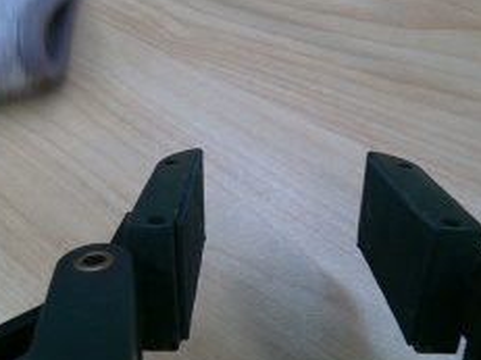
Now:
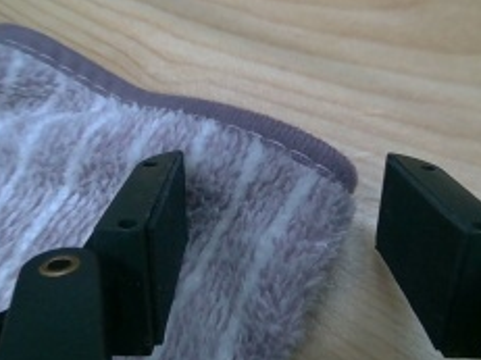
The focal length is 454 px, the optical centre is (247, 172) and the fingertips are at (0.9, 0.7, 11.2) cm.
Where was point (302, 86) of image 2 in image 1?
[288, 45]
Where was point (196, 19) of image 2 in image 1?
out of view
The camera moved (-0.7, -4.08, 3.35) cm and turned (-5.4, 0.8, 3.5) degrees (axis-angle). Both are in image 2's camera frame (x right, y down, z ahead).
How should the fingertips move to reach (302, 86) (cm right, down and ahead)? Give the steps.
In image 1: (288, 45)
Lens distortion: small
Without the rotation = (288, 45) rotated by (5.4, -0.8, -3.5) degrees = (273, -5)
Shift in y = -5 − 86 = -91 px
Pixels from centre = -5 − 172 = -177 px
Depth = (focal length × move down − pixels from centre × move ahead) ÷ shift = (454 × (-4.08) − (-177) × 3.35) ÷ (-91) = (-1852.32 − (-592.95)) ÷ (-91) = -1259.37 ÷ (-91) = 13.8 cm
Right of the camera = (x − centre x) × depth ÷ focal length = (302 − 247) × 13.8 ÷ 454 = 1.7 cm
Down from the camera = (y − centre y) × depth ÷ focal length = (86 − 172) × 13.8 ÷ 454 = -2.6 cm
From the fingertips = (right, down, depth) − fingertips = (1.7, -2.6, 13.8) − (0.9, 0.7, 11.2) = (0.8, -3.3, 2.6) cm
Between the fingers? no
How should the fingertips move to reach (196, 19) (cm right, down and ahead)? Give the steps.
In image 1: out of view, so can't triangulate
Depth ≈ 15.6 cm
Right of the camera = (x − centre x) × depth ÷ focal length = (196 − 247) × 15.6 ÷ 454 = -1.8 cm
Down from the camera = (y − centre y) × depth ÷ focal length = (19 − 172) × 15.6 ÷ 454 = -5.3 cm
From the fingertips = (right, down, depth) − fingertips = (-1.8, -5.3, 15.6) − (0.9, 0.7, 11.2) = (-2.7, -6.0, 4.4) cm
Between the fingers? no
